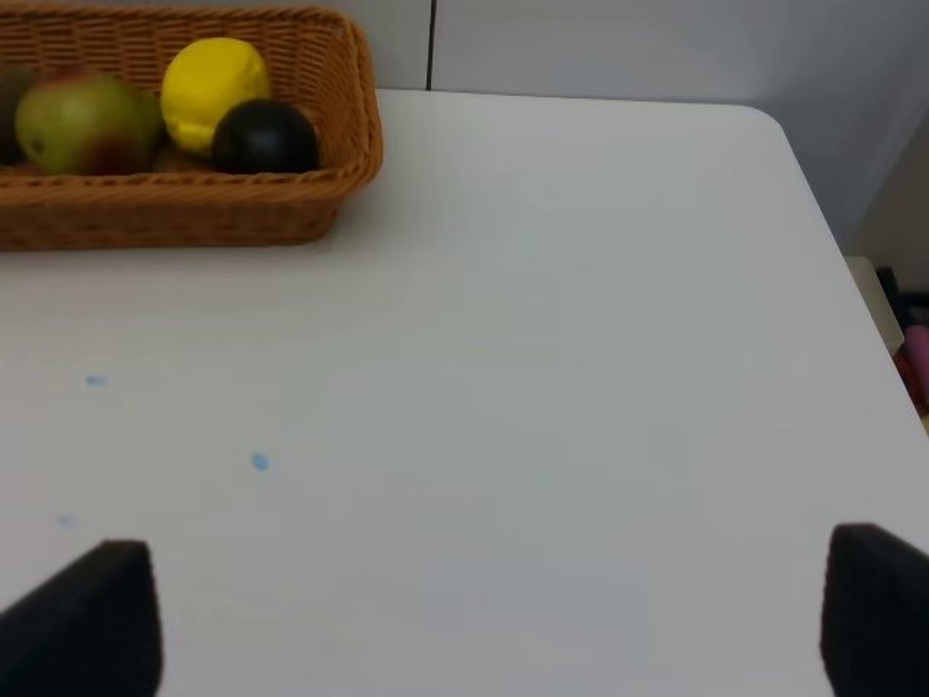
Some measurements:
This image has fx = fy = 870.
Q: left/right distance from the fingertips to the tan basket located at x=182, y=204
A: Left by 15.7 cm.
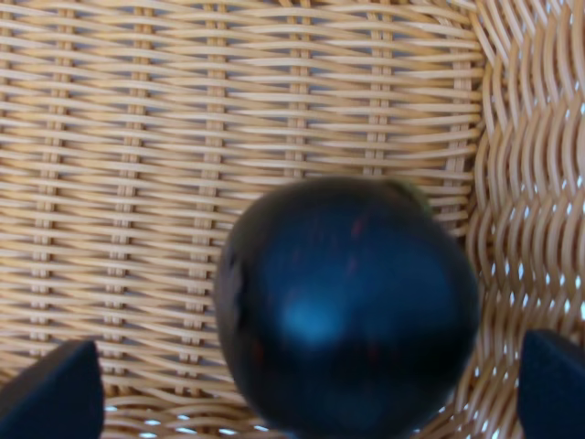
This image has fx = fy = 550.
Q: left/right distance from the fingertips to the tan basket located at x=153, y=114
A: Left by 4.9 cm.
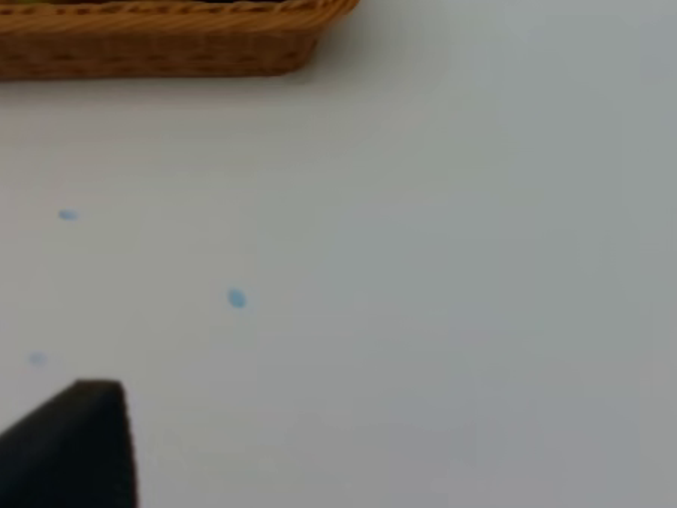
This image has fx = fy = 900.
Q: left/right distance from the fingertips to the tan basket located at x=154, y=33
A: Left by 15.8 cm.
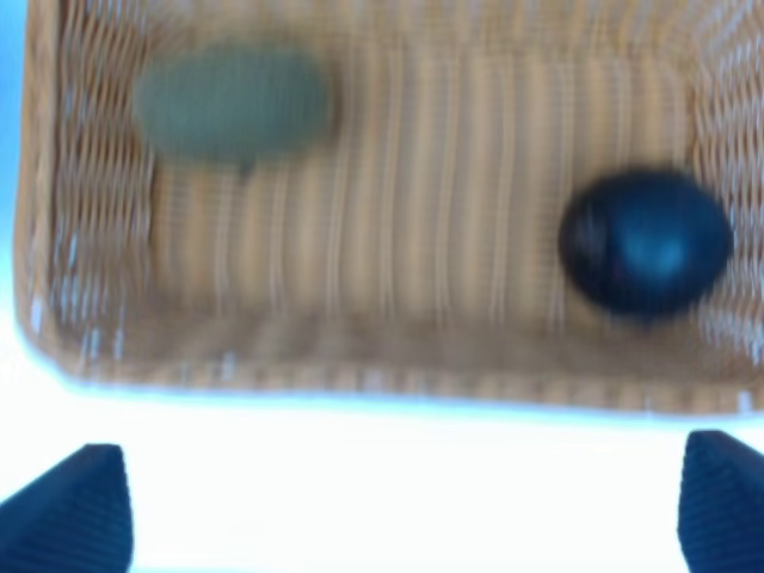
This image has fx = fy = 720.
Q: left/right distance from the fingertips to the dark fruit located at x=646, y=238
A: Right by 9.7 cm.
